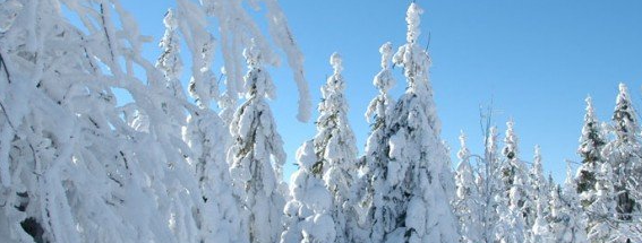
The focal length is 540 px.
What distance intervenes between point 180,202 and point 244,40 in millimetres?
679

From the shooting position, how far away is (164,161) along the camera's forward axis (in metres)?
2.07

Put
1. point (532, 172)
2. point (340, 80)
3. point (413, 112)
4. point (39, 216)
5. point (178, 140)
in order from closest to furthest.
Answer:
point (39, 216)
point (178, 140)
point (413, 112)
point (340, 80)
point (532, 172)

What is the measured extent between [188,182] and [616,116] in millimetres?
35740

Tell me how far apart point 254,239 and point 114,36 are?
78.1 feet

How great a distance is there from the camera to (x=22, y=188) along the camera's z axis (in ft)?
5.68

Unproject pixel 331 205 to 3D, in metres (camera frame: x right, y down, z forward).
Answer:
(0.44, 3.49, 22.60)

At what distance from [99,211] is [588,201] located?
34774 mm

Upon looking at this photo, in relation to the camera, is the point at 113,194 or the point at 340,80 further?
the point at 340,80

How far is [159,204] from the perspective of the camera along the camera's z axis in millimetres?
2105

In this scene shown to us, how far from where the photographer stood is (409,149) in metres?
20.7

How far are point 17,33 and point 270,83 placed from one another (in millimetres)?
21602

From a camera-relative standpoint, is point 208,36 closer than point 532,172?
Yes

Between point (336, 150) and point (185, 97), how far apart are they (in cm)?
2252

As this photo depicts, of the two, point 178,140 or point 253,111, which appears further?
point 253,111

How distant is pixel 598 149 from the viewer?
1281 inches

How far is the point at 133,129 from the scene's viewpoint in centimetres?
197

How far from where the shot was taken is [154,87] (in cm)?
202

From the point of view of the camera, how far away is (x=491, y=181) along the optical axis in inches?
1000

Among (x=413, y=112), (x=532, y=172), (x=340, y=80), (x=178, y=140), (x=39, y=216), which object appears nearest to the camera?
(x=39, y=216)

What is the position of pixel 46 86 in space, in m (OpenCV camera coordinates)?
(-0.87, -0.11, 1.78)

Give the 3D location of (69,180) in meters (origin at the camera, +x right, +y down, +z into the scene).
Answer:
(-0.82, 0.19, 1.82)

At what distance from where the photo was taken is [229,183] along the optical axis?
846 inches
